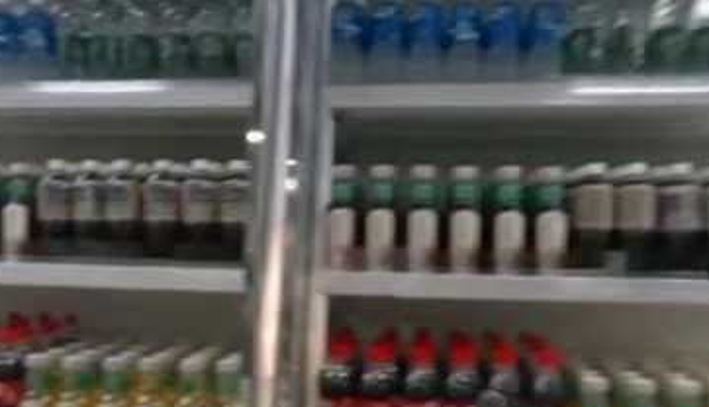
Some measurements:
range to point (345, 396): 108 centimeters
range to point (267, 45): 107 centimeters
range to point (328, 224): 114 centimeters
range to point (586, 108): 115 centimeters
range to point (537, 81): 122 centimeters
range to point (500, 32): 122 centimeters
